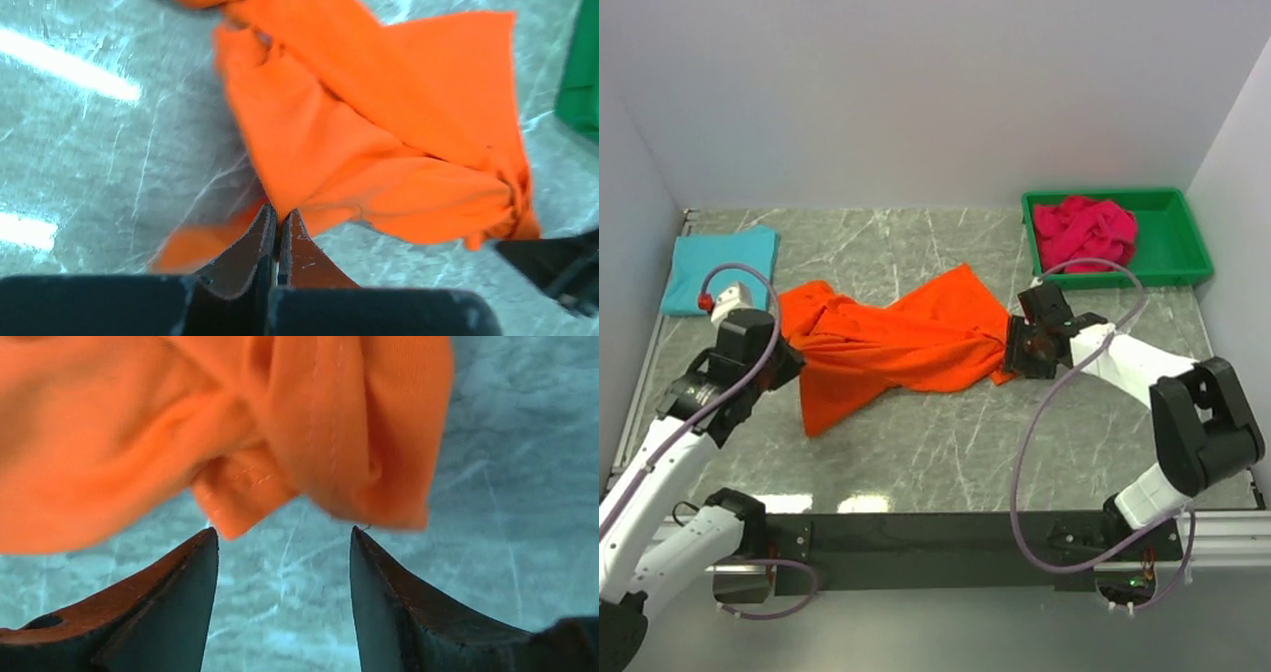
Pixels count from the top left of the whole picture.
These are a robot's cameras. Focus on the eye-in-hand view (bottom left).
Along the gripper's pointing direction, the orange t-shirt seen at (149, 383) lies ahead of the fingertips by 38 mm.
Centering the tool tip on the orange t-shirt seen at (149, 383) calls for a sideways translation of 43 mm to the left.
